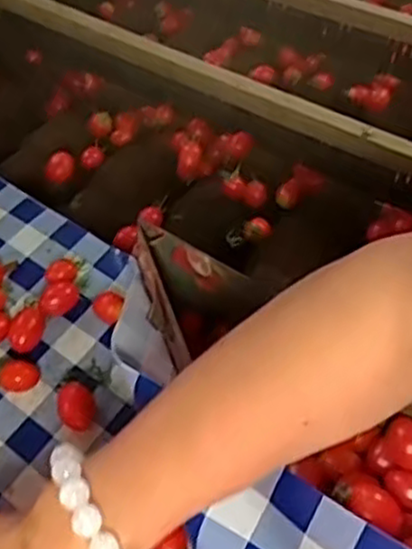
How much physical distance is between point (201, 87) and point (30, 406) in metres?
0.36

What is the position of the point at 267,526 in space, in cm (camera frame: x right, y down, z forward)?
(3.1, 12.9, 39.4)

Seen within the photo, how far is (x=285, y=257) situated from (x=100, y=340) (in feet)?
0.65

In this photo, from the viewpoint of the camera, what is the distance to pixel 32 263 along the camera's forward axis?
1.939ft

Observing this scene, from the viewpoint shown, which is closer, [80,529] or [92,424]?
[80,529]

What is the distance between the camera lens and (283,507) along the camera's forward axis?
15.87 inches

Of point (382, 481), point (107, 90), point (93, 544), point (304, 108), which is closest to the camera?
point (93, 544)

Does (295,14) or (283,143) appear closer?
(283,143)

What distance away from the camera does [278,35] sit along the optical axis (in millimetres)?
929

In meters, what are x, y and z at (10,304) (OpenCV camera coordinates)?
(-0.156, 0.024, 0.572)

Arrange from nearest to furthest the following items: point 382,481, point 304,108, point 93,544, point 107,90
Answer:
point 93,544, point 382,481, point 304,108, point 107,90

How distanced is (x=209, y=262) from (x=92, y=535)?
0.20 m

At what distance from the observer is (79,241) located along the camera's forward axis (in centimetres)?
62.0

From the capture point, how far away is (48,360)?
546 mm

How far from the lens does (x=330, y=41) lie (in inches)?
33.83

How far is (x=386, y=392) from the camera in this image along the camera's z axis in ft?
1.18

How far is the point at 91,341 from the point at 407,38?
50.0cm

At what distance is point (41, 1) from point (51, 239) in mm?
337

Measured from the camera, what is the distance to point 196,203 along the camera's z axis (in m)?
0.68

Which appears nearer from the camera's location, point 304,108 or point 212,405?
point 212,405

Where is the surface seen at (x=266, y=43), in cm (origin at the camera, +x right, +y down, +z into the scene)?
(7.7, -29.2, 89.4)

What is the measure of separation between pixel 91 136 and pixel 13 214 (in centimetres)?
14.4

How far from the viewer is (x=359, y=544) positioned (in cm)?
40.5
